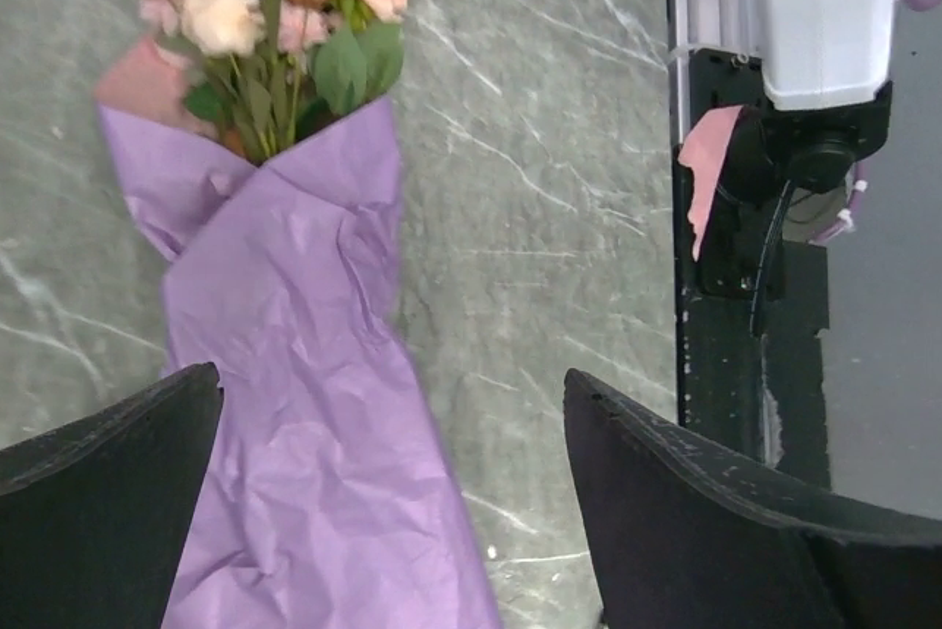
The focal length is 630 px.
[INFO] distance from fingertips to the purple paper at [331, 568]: 8.3 in
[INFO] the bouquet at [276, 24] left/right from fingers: left: 3.1 in
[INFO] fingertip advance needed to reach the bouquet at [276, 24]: 11.4 in
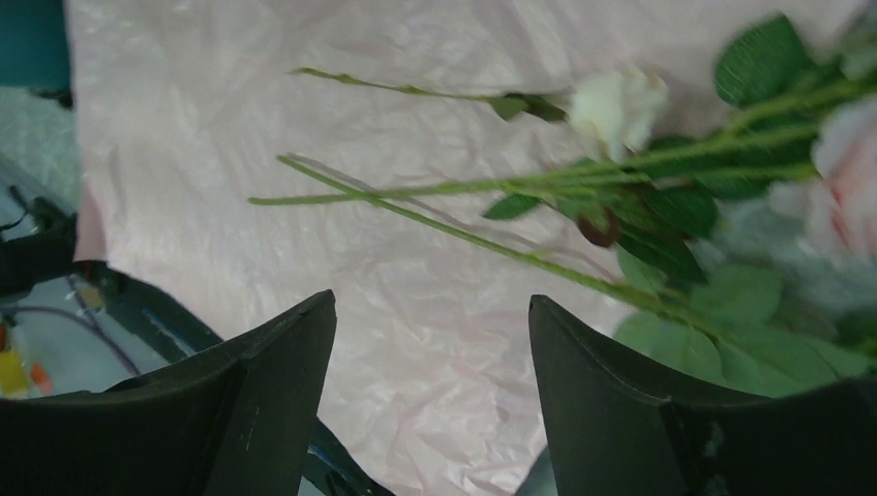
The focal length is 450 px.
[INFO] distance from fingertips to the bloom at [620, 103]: 5.0 in
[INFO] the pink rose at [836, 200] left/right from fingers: right: 5.9 in
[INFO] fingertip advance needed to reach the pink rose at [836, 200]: 1.5 in
